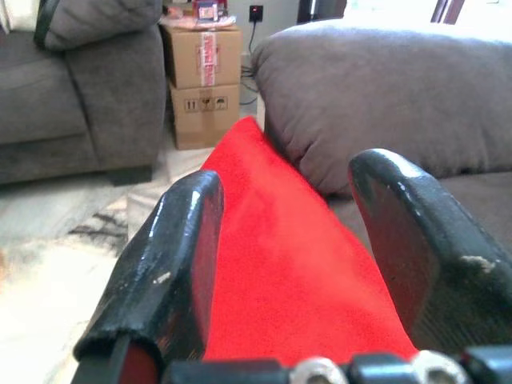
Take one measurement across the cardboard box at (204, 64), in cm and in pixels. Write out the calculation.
Real size ~ 16.6 cm
Endpoints: (204, 31), (204, 86)
Size in pixels = 86 - 31 = 55 px
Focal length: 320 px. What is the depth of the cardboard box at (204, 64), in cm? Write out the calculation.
Depth = focal length * real size / size in pixels = 320 * 16.6 / 55 = 96.6 cm
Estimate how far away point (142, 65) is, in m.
0.825
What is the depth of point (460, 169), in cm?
39.7
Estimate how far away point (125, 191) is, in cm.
100.8
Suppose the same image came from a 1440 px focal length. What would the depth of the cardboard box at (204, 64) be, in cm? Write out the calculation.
Depth = focal length * real size / size in pixels = 1440 * 16.6 / 55 = 434.6 cm
